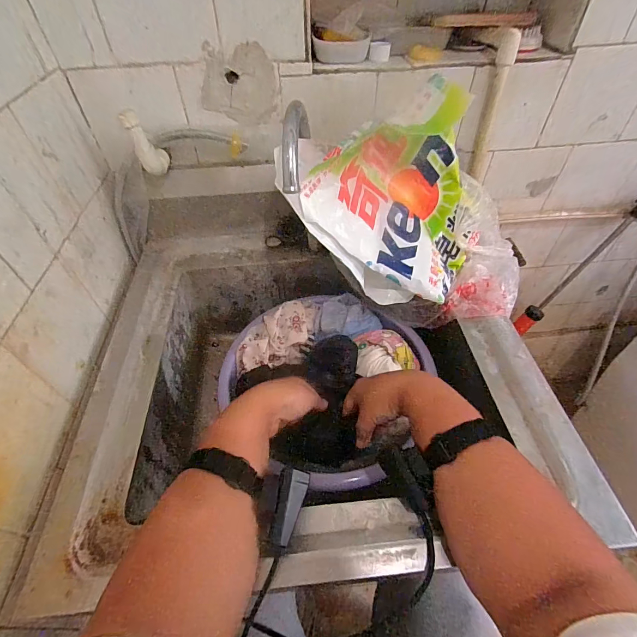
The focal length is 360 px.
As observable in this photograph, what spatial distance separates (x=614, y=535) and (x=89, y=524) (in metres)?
0.526

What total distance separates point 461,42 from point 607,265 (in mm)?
632

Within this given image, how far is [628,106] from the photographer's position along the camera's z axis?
58.9 cm

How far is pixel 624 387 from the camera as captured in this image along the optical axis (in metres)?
0.891

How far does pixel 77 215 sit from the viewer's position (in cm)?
52.2

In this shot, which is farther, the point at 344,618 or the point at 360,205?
the point at 360,205

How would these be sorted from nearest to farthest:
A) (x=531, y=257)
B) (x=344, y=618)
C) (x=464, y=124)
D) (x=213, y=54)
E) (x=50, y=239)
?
(x=344, y=618), (x=50, y=239), (x=213, y=54), (x=464, y=124), (x=531, y=257)

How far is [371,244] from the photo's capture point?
1.759 ft

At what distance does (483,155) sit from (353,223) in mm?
299

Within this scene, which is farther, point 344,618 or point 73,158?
point 73,158

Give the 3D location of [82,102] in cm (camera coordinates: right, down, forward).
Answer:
(-36.5, -33.3, 54.9)

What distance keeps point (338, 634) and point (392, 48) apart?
762 millimetres

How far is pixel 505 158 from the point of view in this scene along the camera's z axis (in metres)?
0.645

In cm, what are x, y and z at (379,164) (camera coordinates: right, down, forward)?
(9.5, -23.7, 54.8)

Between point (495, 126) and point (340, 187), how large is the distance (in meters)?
0.306

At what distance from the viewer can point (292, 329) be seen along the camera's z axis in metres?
0.591

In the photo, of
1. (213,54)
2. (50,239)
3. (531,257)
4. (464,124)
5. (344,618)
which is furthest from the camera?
(531,257)

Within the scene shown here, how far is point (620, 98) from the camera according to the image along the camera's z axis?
0.578 metres

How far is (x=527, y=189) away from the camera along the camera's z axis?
2.285 feet

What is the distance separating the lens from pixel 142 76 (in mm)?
528

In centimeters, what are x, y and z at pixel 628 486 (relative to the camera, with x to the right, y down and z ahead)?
(80.4, 43.7, 92.3)

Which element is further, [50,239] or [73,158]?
[73,158]

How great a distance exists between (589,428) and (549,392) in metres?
0.781
